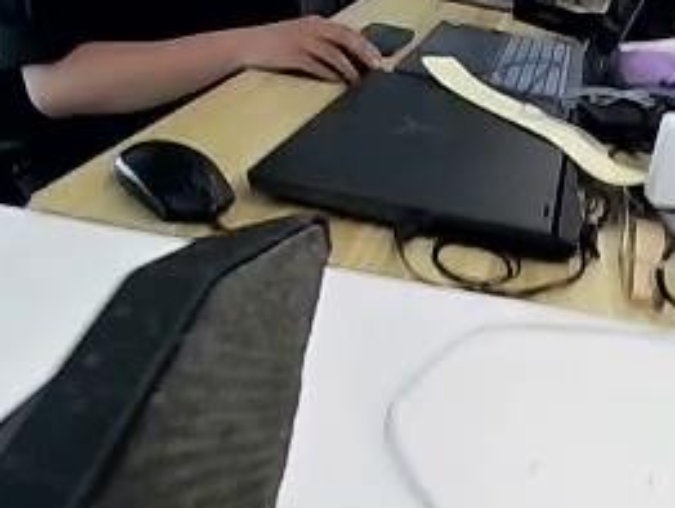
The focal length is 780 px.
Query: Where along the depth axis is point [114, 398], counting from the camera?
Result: 2.6 inches
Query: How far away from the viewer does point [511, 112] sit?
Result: 30.7 inches
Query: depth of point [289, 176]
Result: 23.8 inches
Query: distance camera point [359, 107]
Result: 29.5 inches
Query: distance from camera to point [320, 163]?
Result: 24.7 inches
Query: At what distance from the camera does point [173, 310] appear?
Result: 2.9 inches
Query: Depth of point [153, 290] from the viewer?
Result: 3.0 inches
